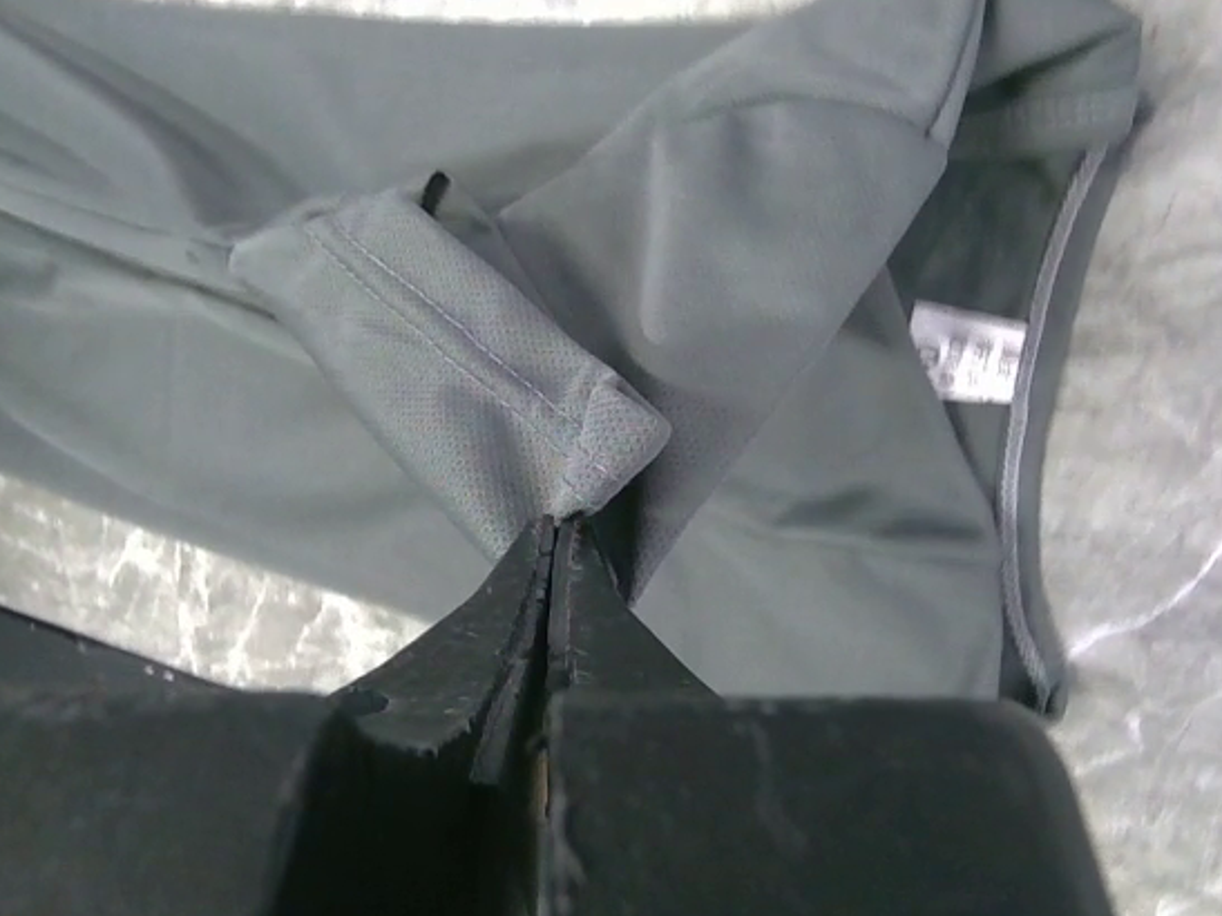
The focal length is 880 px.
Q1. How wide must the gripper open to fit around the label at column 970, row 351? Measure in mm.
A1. 27 mm

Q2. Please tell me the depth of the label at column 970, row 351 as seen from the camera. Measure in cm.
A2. 24.3 cm

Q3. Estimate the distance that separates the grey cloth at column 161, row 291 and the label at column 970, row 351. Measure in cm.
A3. 29.2 cm

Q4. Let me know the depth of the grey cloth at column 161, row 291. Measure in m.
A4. 0.341 m

